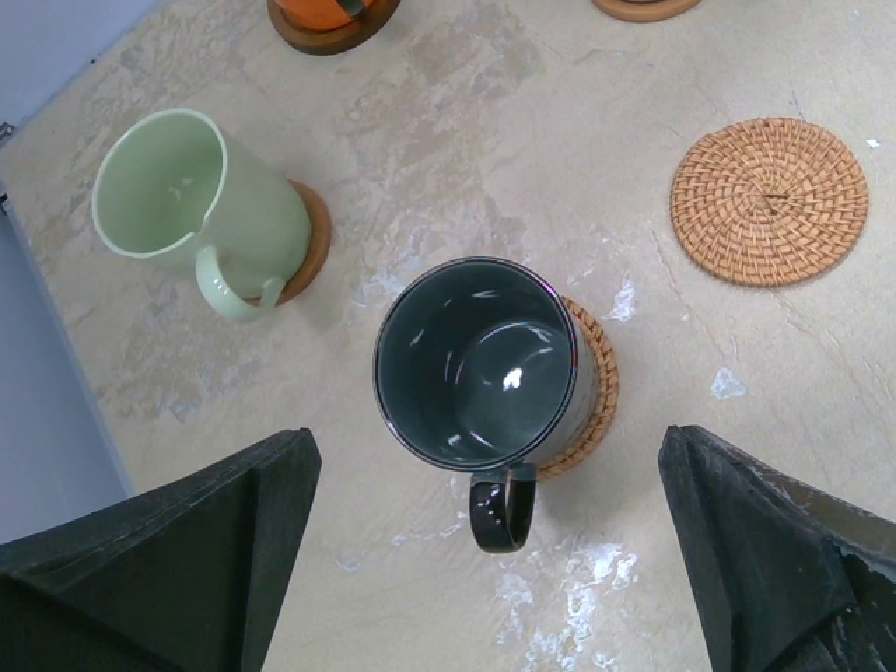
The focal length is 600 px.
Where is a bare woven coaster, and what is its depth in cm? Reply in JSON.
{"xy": [767, 188], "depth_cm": 32.1}
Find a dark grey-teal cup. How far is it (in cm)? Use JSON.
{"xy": [482, 357], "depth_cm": 33.6}
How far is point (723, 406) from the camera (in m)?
0.309
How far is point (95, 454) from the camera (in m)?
0.417
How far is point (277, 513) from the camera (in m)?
0.125
